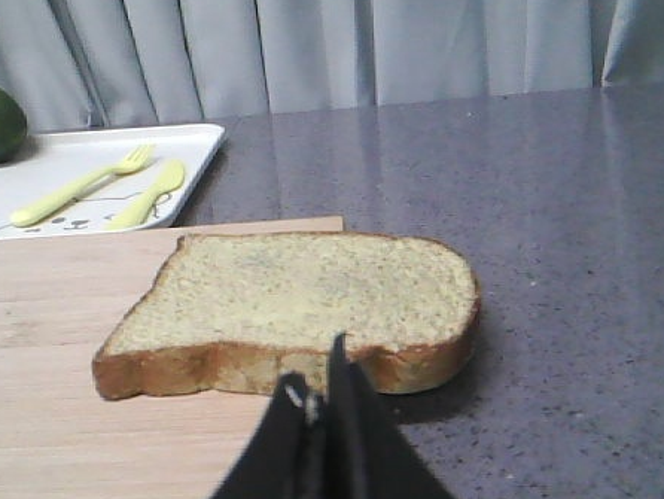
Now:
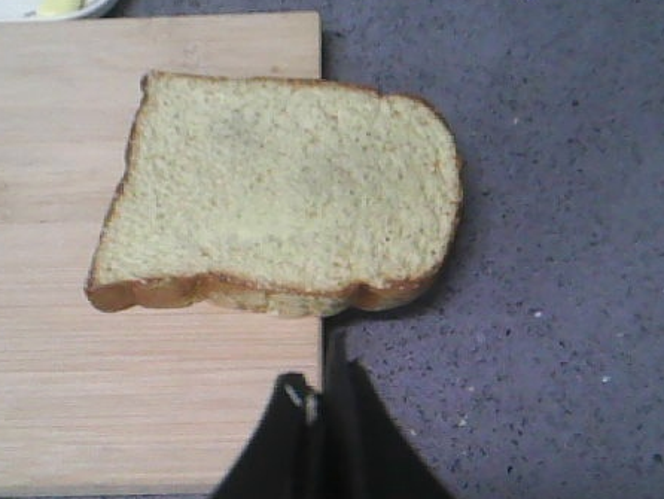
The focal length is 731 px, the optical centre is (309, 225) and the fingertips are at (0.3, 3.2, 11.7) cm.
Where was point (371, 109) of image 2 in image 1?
[386, 246]
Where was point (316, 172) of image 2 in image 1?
[333, 280]
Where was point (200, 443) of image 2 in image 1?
out of view
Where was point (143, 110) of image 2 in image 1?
[176, 254]
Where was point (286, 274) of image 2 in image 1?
[298, 341]
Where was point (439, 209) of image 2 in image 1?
[456, 302]
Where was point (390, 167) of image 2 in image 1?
[405, 277]
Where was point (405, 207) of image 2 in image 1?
[421, 300]
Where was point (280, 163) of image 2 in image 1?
[299, 276]
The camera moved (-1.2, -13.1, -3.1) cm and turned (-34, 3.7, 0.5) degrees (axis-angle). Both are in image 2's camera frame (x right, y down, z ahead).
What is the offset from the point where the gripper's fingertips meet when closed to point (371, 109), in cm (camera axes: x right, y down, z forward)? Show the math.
In image 1: (386, 246)
Lens distortion: small
Without the rotation = (386, 246) rotated by (34, -3.7, -0.5) degrees = (345, -238)
Shift in y = -238 - 109 = -347 px
Pixels from centre = -238 - 225 = -463 px
Depth = (focal length · move down - pixels from centre · move ahead) / shift = (731 · (-13.1) - (-463) · (-3.1)) / (-347) = (-9576.1 - 1435.3) / (-347) = -11011.4 / (-347) = 31.7 cm
Right of the camera = (x - centre x) · depth / focal length = (371 - 309) · 31.7 / 731 = 2.7 cm
Down from the camera = (y - centre y) · depth / focal length = (109 - 225) · 31.7 / 731 = -5.0 cm
From the fingertips = (right, down, depth) - fingertips = (2.7, -5.0, 31.7) - (0.3, 3.2, 11.7) = (2.4, -8.2, 20.0) cm
Between the fingers? no
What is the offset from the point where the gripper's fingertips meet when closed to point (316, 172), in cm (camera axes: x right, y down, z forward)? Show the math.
In image 1: (333, 280)
Lens distortion: small
Without the rotation = (333, 280) rotated by (34, -3.7, -0.5) degrees = (283, -192)
Shift in y = -192 - 172 = -364 px
Pixels from centre = -192 - 225 = -417 px
Depth = (focal length · move down - pixels from centre · move ahead) / shift = (731 · (-13.1) - (-417) · (-3.1)) / (-364) = (-9576.1 - 1292.7) / (-364) = -10868.8 / (-364) = 29.9 cm
Right of the camera = (x - centre x) · depth / focal length = (316 - 309) · 29.9 / 731 = 0.3 cm
Down from the camera = (y - centre y) · depth / focal length = (172 - 225) · 29.9 / 731 = -2.2 cm
From the fingertips = (right, down, depth) - fingertips = (0.3, -2.2, 29.9) - (0.3, 3.2, 11.7) = (0.0, -5.4, 18.2) cm
Between the fingers? no
